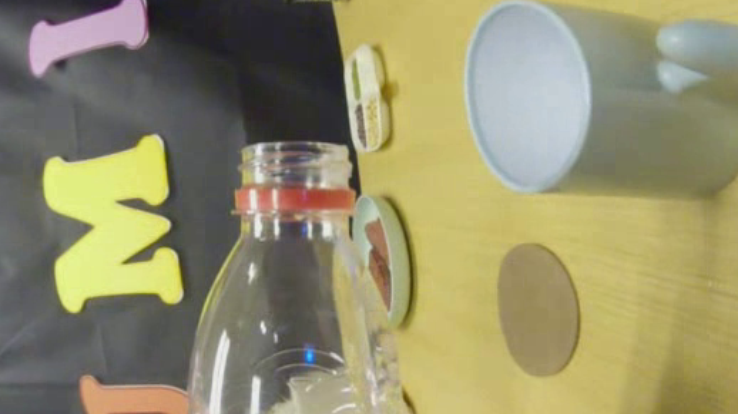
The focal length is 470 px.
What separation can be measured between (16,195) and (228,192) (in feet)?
1.595

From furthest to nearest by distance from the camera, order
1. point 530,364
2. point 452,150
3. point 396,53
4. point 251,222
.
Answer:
point 396,53
point 452,150
point 530,364
point 251,222

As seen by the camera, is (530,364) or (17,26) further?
(17,26)

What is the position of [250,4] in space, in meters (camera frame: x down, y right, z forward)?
(-0.505, -0.222, 0.885)

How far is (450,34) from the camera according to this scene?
438mm

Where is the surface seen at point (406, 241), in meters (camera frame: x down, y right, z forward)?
(0.049, 0.049, 0.606)

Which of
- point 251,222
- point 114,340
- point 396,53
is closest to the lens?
point 251,222

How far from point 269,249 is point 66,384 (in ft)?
3.289

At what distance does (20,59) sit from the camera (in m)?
0.809

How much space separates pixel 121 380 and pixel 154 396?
8.1 cm

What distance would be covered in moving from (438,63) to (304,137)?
0.449 m

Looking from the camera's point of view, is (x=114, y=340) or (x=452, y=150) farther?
(x=114, y=340)

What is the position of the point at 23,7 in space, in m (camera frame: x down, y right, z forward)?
(-0.626, -0.776, 0.807)

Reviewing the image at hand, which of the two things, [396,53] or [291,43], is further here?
[291,43]

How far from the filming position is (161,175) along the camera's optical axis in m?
0.840

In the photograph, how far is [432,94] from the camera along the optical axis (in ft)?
1.640

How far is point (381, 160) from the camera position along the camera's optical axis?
67.9 cm

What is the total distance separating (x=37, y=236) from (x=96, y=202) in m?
0.166

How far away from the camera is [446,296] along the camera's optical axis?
50.2 centimetres

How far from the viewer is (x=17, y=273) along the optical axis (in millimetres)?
787

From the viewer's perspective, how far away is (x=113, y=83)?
83.8 cm

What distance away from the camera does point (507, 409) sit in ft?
1.223

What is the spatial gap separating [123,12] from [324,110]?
51.9 cm
